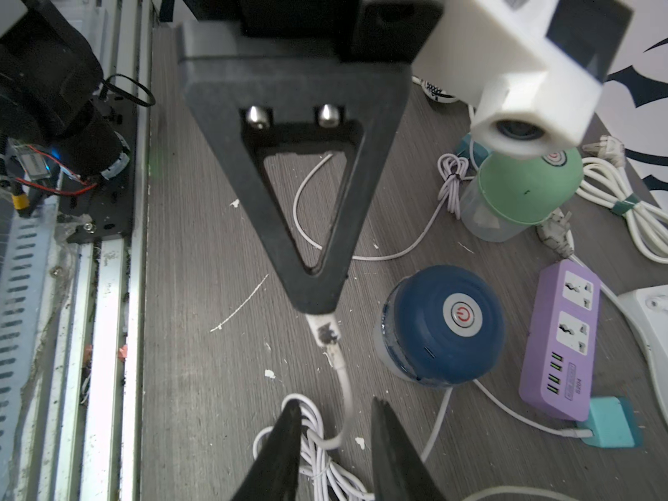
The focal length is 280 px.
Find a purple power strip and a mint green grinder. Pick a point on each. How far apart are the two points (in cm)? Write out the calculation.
Purple power strip: at (560, 347), depth ≈ 28.7 cm
Mint green grinder: at (513, 193), depth ≈ 28.2 cm
Difference in the image plane ≈ 15.5 cm
Depth difference = 28.7 - 28.2 = 0.5 cm
Total distance = √(difference in the image plane² + depth difference²) = √(15.5² + 0.5²) = 15.5 cm
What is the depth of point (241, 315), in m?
0.30
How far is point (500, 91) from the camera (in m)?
0.10
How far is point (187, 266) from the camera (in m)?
0.31
